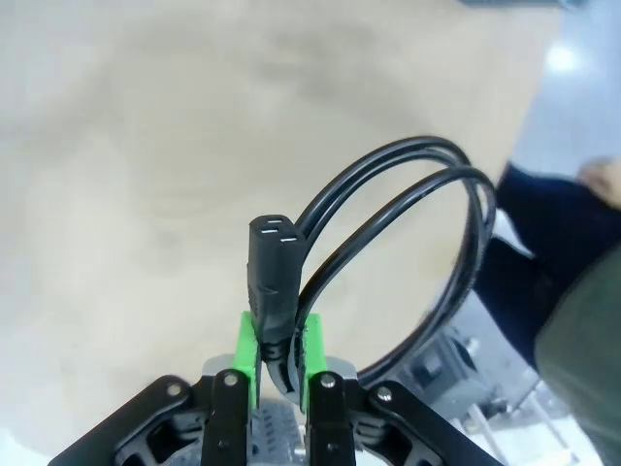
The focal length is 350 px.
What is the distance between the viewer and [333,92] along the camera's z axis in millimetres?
279

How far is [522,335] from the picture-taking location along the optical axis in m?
0.585

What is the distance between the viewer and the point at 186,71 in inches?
9.87

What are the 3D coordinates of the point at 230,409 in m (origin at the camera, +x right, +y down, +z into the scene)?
(-0.021, 0.045, 0.085)

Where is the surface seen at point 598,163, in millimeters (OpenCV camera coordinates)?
(529, -143, 483)

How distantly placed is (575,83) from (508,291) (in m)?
1.136

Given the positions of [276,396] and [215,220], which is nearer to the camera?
[215,220]

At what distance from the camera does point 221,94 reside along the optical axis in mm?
265

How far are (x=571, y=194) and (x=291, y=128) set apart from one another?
57.7 centimetres

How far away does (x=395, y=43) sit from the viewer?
0.873ft

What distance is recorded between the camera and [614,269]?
0.386 metres

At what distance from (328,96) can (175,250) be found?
0.650 feet

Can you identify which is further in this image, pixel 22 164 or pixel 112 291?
pixel 112 291

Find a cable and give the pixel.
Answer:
(388, 214)

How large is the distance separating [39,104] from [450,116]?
38.3 centimetres

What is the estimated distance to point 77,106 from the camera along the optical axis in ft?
0.794

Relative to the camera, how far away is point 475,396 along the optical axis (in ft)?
4.460

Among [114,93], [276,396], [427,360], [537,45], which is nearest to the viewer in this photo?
[114,93]
